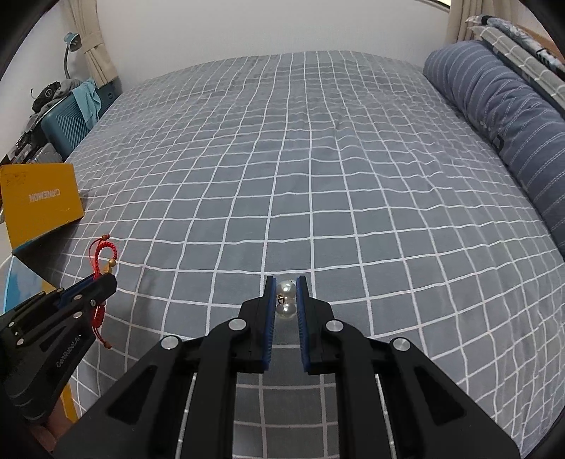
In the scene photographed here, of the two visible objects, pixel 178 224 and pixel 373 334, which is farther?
pixel 178 224

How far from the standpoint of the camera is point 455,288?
0.179 meters

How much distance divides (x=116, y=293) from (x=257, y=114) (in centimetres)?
44.6

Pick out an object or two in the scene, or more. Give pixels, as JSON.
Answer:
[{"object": "double-pearl earring", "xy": [285, 300]}, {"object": "blue striped bolster pillow", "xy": [501, 116]}, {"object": "teal case", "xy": [67, 123]}]

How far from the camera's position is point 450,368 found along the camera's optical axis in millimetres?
131

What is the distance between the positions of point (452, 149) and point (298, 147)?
34.4 centimetres

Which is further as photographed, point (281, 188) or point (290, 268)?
point (281, 188)

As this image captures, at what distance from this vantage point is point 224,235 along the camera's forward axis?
0.242 meters

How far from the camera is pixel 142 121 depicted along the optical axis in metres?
0.533

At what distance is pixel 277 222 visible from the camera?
0.250 m

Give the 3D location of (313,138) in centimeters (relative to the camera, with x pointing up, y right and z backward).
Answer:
(16.4, 4.5, -36.7)

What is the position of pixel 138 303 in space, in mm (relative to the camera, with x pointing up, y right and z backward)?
(-81, -166, -188)

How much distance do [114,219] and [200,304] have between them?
232mm

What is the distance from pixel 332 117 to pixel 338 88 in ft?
0.713

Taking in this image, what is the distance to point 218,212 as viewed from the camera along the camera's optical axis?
10.49 inches

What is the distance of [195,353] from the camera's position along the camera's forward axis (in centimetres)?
6.2

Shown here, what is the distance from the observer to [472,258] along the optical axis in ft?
0.644

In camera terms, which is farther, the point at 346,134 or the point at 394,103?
the point at 394,103
